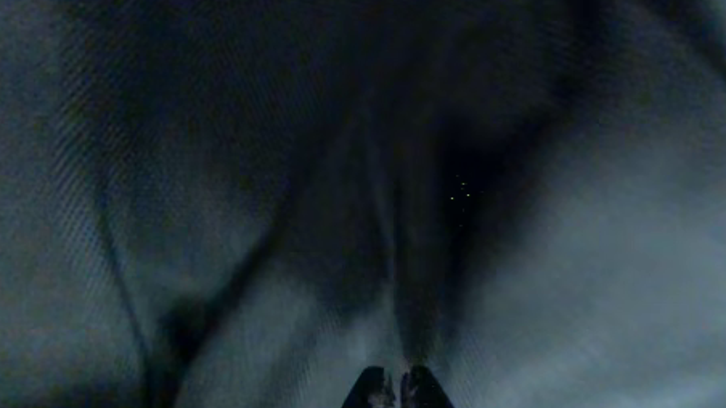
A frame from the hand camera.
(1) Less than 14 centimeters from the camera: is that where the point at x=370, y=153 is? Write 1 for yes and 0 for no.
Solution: 1
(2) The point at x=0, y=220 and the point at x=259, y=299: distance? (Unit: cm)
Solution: It's about 4.5 centimeters.
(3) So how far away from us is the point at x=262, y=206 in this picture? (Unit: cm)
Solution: It's roughly 9.9 centimeters from the lens.
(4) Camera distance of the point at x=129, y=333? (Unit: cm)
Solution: Around 10.1 centimeters.
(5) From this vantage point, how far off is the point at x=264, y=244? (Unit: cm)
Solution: I'd say 10.1 centimeters.
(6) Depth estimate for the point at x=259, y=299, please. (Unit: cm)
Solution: 10.3 centimeters or so.
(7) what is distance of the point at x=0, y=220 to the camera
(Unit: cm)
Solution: Maybe 9.0 centimeters.
